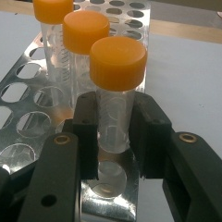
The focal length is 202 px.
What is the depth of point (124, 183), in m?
0.095
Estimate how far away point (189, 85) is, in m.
0.259
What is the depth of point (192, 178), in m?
0.056
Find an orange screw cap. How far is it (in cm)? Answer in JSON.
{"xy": [116, 88], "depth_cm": 6.6}
